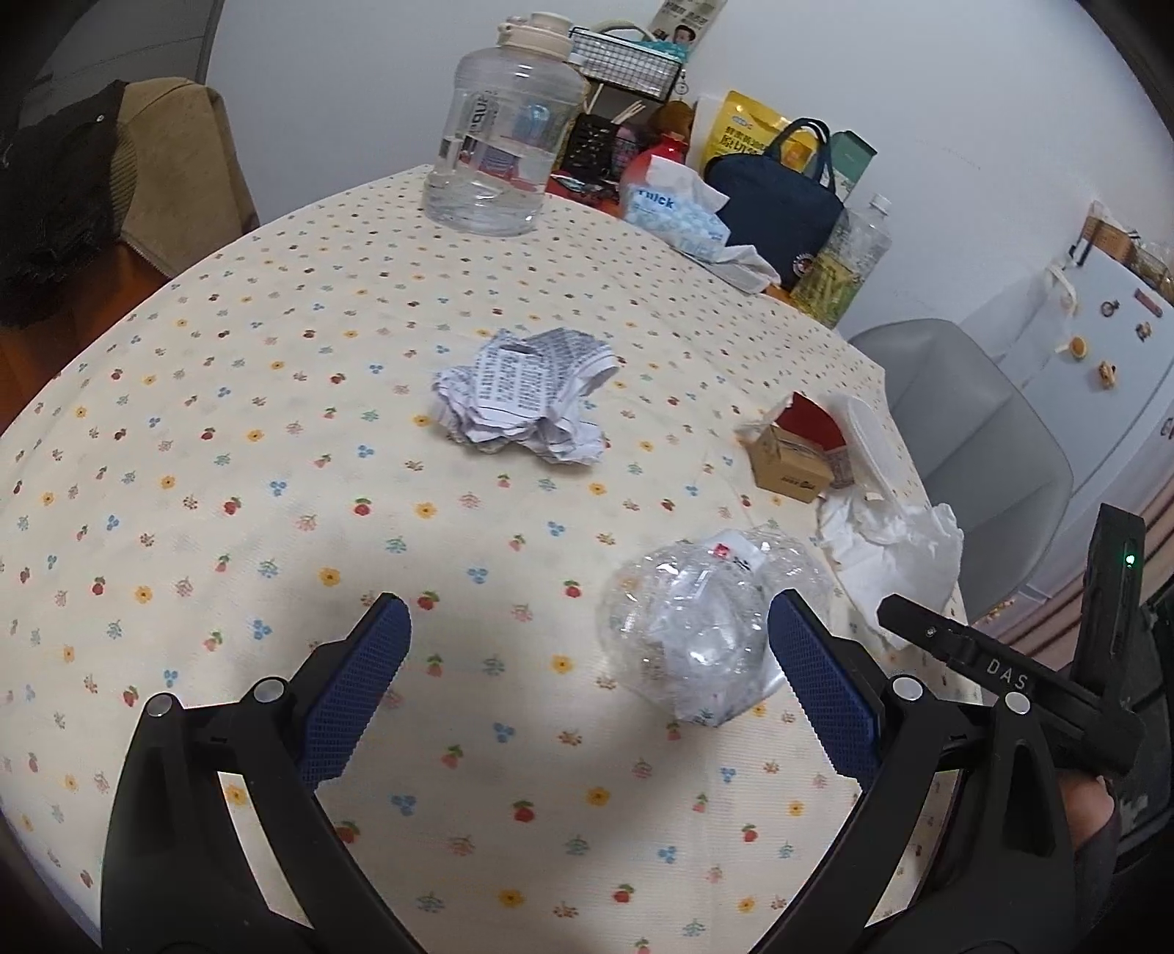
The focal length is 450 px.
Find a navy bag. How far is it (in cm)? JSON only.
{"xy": [779, 198], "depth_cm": 54.2}
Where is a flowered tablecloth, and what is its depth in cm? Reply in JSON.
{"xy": [221, 515], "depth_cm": 13.2}
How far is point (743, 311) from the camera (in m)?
0.469
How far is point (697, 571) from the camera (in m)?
0.175
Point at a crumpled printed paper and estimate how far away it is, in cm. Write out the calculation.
Pixel: (528, 395)
Endpoints: (437, 375), (586, 400)
Apparent span = sqrt((586 - 437)^2 + (400 - 375)^2) = 151 px
Actual span ≈ 6.4 cm
Depth = focal length * actual span / apparent span = 450 * 6.4 / 151 = 19.1 cm
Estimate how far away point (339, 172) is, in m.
0.868
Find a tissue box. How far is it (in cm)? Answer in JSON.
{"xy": [676, 211], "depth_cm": 49.8}
